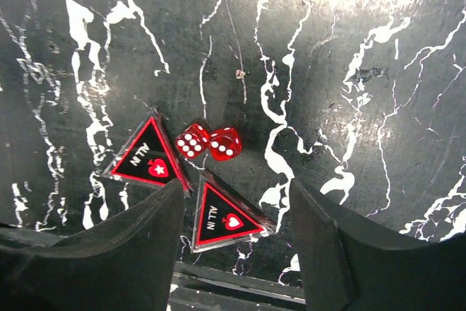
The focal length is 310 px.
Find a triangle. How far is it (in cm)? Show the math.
Position in the image: (145, 165)
Endpoints: (127, 141), (189, 189)
Span in the image = √((189 - 127)² + (189 - 141)²) = 78 px
Physical span ≈ 5.6 cm
Depth = focal length × physical span / span in the image = 310 × 5.6 / 78 = 22.3 cm
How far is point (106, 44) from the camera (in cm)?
20.5
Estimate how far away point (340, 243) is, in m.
0.075
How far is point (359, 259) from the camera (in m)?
0.063
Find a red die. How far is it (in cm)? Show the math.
Position in the image: (193, 139)
Endpoints: (181, 153), (205, 129)
Span in the image = √((205 - 181)² + (153 - 129)²) = 34 px
Physical span ≈ 2.3 cm
Depth = focal length × physical span / span in the image = 310 × 2.3 / 34 = 21.0 cm
